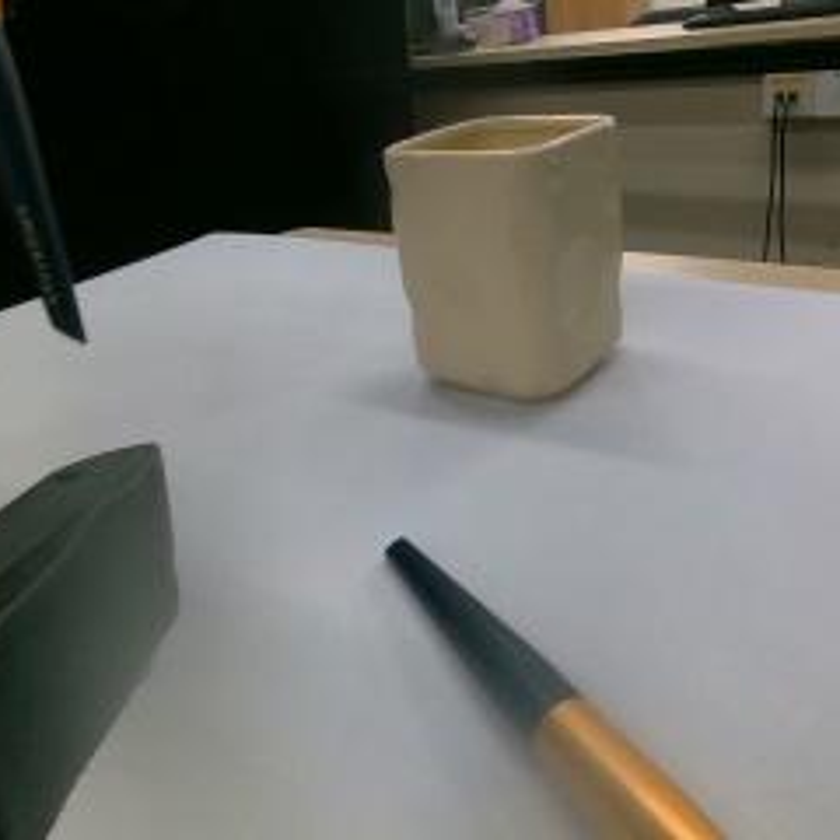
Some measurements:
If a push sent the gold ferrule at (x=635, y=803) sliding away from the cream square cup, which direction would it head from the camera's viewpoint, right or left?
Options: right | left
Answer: right
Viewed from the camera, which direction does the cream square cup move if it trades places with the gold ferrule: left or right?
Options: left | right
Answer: right
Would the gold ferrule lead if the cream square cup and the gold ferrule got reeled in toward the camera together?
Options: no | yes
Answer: yes
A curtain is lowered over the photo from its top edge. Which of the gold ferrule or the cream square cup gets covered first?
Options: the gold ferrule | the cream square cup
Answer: the cream square cup
